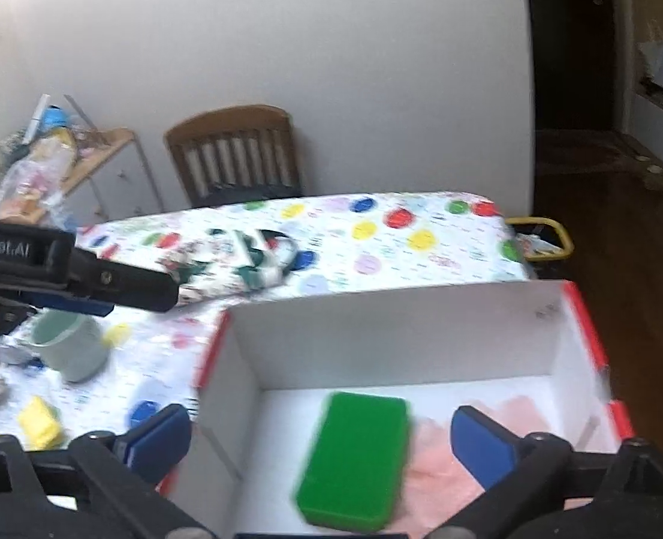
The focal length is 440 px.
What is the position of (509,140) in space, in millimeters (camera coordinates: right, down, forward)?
(562, -415, 1299)

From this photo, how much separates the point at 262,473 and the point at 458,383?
0.19 metres

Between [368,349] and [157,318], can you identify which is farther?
[157,318]

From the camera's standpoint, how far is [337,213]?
0.68m

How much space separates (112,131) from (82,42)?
0.35 meters

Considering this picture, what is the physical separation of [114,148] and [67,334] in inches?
41.90

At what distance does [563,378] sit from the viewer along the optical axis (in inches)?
12.60

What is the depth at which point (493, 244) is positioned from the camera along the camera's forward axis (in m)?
0.55

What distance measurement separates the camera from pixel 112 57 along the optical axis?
1.24 m

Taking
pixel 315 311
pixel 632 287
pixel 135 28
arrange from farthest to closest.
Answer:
pixel 632 287 > pixel 135 28 > pixel 315 311

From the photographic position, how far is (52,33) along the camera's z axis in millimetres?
1175

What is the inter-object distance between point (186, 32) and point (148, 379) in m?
1.15

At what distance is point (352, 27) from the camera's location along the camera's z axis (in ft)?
3.79

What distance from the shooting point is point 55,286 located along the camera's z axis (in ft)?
0.45

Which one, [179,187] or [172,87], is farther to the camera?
[179,187]

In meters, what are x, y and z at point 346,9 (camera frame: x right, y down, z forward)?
(0.045, -0.747, 1.125)

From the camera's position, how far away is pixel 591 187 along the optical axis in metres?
2.11

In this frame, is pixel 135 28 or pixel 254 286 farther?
pixel 135 28

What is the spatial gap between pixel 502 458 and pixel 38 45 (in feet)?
5.79

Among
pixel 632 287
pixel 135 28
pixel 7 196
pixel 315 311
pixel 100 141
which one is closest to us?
pixel 315 311

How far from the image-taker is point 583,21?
2224 millimetres

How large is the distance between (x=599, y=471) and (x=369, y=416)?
0.27 meters

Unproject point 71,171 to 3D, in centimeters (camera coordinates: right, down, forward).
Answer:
(-79.1, -31.6, 118.0)
